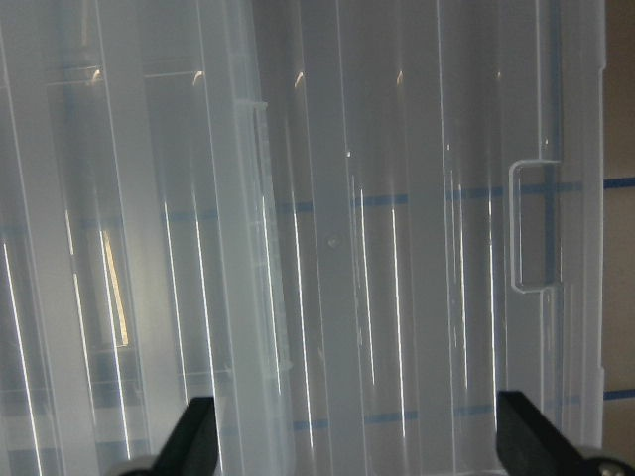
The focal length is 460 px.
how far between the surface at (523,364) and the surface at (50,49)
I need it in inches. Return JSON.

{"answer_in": 22.7}

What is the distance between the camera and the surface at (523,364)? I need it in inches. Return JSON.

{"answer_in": 19.8}

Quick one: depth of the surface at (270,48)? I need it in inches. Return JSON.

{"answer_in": 17.7}

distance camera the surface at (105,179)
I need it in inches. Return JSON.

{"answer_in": 17.7}

